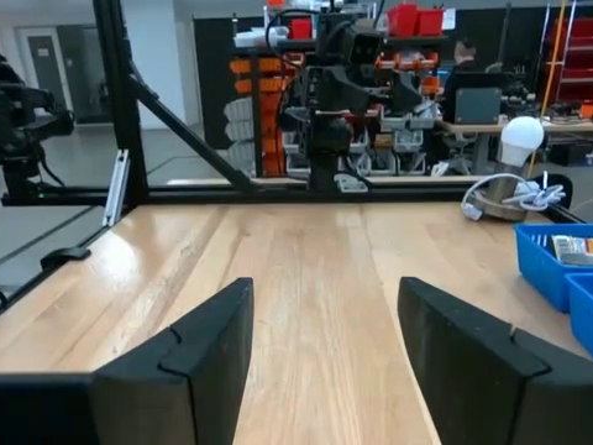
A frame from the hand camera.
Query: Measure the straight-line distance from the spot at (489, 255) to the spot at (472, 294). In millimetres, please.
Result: 114 mm
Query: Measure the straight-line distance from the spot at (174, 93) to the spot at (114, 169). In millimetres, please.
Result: 4159 mm
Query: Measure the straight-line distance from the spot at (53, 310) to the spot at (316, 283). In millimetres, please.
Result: 293 mm
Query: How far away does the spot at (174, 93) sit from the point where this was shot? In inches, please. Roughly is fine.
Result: 177 in
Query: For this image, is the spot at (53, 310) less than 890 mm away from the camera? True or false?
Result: true
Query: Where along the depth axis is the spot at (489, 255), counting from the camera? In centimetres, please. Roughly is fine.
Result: 53 cm
